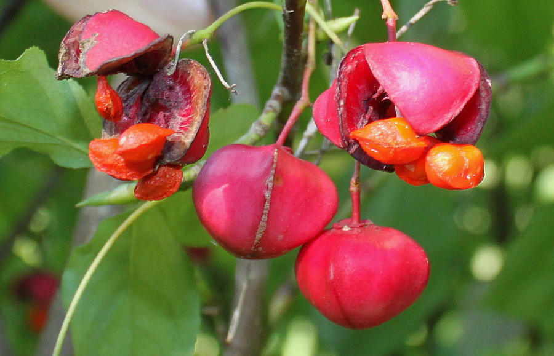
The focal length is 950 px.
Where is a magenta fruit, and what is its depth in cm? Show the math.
Position in the image: (263, 200)
Edge pixels: (192, 192), (335, 207)
Apparent size = sqrt((335 - 192)**2 + (207 - 192)**2) = 144 px
Physical size ~ 1.4 cm
Distance from the camera = focal length * physical size / apparent size = 950 * 1.4 / 144 = 9.2 cm
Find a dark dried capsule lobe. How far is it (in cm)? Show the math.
Position in the image: (359, 104)
Edge pixels: (353, 50), (367, 165)
Apparent size = sqrt((367 - 353)**2 + (165 - 50)**2) = 116 px
Physical size ~ 1.1 cm
Distance from the camera = focal length * physical size / apparent size = 950 * 1.1 / 116 = 9.0 cm
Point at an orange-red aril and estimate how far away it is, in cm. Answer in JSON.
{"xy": [390, 141], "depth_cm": 8.2}
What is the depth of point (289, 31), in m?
0.096
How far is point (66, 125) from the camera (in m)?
0.104
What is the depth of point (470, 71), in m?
0.083
